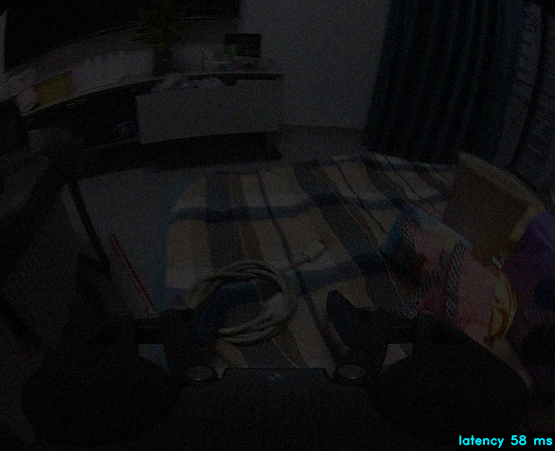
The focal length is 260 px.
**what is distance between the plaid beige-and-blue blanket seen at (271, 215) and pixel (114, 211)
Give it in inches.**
35.0 inches

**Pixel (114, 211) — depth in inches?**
34.6 inches

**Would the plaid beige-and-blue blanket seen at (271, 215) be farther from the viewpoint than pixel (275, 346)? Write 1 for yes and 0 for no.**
1

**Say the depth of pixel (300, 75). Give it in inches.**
54.4 inches

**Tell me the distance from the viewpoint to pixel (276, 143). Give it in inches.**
58.7 inches

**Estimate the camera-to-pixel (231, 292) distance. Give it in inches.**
6.7 inches

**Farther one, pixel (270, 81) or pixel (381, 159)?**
Pixel (270, 81)

